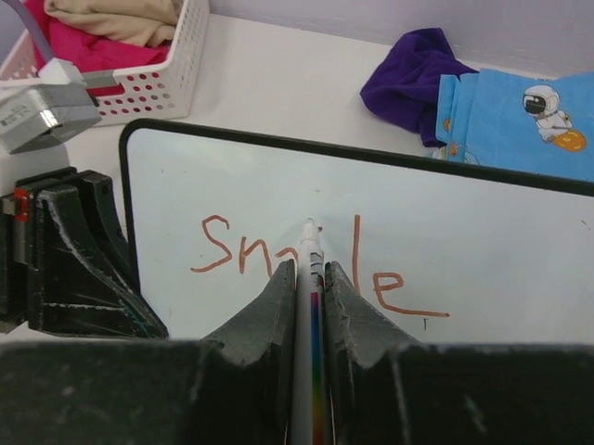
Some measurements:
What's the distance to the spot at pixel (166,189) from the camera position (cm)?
23.9 centimetres
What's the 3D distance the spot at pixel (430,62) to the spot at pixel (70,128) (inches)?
16.0 inches
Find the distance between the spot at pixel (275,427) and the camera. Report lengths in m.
0.069 metres
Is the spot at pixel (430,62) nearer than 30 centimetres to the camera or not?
no
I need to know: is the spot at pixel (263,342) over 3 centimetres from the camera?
yes
